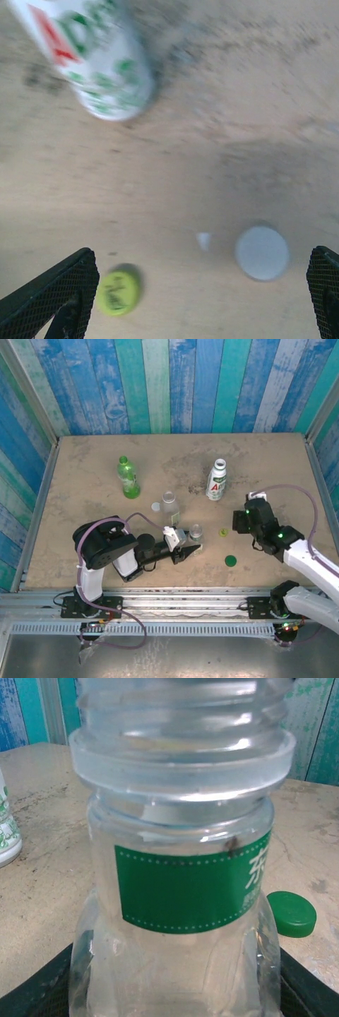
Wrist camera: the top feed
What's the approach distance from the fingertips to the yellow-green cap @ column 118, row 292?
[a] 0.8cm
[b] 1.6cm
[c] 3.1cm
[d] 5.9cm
[d] 5.9cm
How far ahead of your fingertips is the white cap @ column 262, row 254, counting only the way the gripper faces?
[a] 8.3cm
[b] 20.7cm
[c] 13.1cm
[a] 8.3cm
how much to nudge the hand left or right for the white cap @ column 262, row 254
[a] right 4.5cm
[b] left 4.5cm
[a] right 4.5cm
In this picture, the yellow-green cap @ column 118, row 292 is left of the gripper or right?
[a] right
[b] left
[b] left
